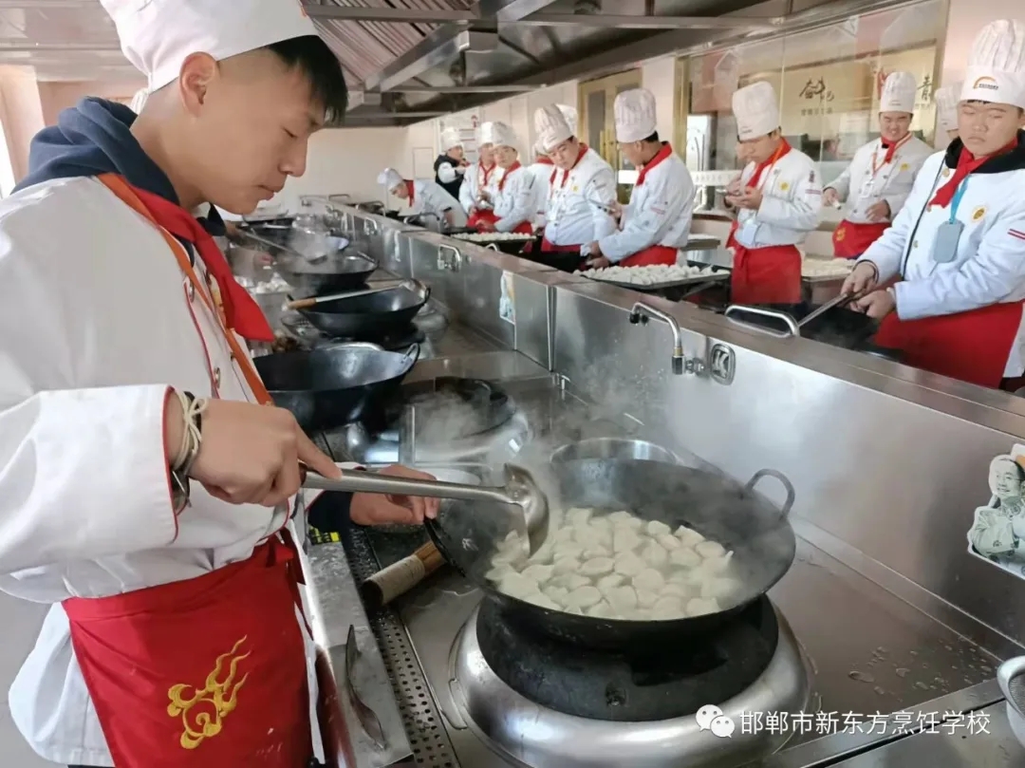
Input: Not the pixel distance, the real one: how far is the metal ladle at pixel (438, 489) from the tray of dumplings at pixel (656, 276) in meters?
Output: About 2.28 m apart.
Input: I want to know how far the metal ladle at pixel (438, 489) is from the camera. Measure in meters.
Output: That's 1.05 m.
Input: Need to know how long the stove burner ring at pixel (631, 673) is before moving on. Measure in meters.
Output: Best guess, 0.27 m.
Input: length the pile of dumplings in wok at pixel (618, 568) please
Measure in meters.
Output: Approximately 0.28 m.
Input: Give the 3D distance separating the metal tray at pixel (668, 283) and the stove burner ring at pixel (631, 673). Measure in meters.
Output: Estimated: 2.05 m.
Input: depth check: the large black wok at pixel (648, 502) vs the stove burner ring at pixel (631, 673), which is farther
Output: My answer is the large black wok.
